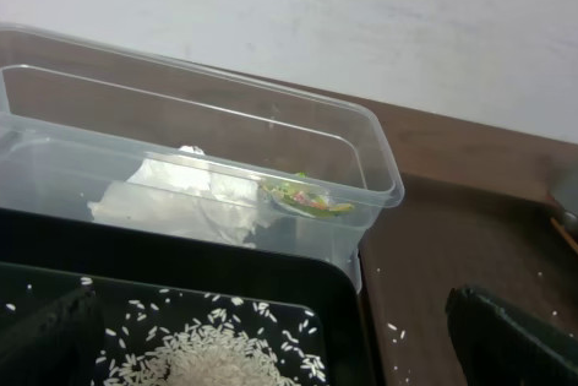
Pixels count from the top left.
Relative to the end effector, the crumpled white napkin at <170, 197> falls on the left.
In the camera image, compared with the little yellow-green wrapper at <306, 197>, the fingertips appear lower.
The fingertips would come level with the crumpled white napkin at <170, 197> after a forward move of 6 in.
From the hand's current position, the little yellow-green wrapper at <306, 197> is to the right.
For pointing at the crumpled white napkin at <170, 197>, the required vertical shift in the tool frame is down.
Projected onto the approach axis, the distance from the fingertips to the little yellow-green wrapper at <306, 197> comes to 6 in.
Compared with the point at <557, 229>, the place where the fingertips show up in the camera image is lower.
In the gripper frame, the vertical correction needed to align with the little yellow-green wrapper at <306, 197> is 2 in down.
